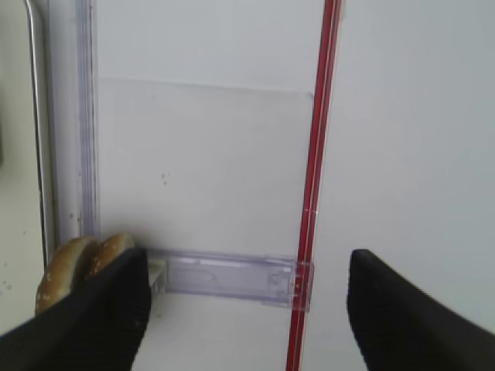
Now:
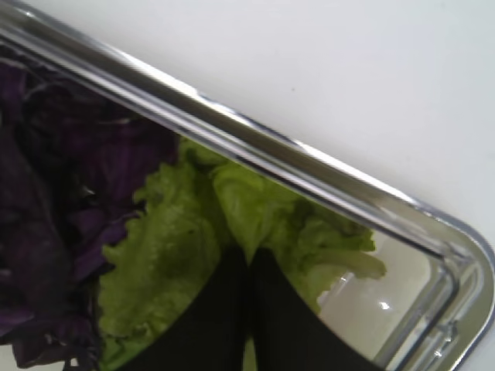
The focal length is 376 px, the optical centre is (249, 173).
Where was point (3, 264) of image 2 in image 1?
out of view
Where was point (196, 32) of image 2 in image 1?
out of view
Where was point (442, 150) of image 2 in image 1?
out of view
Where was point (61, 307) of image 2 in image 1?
out of view
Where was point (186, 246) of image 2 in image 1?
out of view
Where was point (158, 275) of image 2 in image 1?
out of view
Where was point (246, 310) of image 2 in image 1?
on the gripper
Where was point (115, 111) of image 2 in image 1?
out of view
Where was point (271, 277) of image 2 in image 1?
on the gripper
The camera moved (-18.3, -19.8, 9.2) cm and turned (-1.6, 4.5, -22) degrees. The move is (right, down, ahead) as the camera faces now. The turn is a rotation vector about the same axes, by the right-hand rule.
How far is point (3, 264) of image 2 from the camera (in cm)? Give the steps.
Same point in image 1: out of view, so can't triangulate
Depth by eye ≈ 12.5 cm
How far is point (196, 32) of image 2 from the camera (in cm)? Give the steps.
Same point in image 1: out of view, so can't triangulate
Depth by eye ≈ 13.4 cm
